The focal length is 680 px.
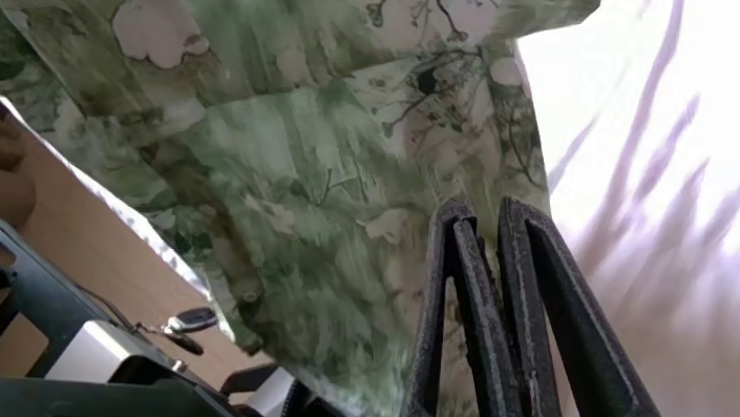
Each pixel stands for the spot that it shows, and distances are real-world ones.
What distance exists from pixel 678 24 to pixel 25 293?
1.994ft

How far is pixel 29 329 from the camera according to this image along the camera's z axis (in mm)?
622

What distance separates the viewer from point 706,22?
0.52 m

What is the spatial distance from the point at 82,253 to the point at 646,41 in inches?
53.50

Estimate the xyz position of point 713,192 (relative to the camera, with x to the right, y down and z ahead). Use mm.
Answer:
(262, -12, 493)

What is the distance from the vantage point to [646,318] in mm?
493

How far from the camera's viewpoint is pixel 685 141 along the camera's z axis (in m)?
0.51

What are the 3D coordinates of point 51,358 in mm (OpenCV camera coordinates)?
(-269, 129, 600)

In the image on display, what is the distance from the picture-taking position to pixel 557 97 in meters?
0.56

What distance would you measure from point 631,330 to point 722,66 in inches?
8.63

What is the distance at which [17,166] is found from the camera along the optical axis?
5.446 ft

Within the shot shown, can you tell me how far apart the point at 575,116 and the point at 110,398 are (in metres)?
0.40

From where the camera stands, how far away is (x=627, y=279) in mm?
505

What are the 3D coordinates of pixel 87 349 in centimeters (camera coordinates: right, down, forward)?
(-23.2, 11.7, 58.0)

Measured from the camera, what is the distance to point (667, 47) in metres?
0.53

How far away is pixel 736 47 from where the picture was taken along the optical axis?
509 millimetres
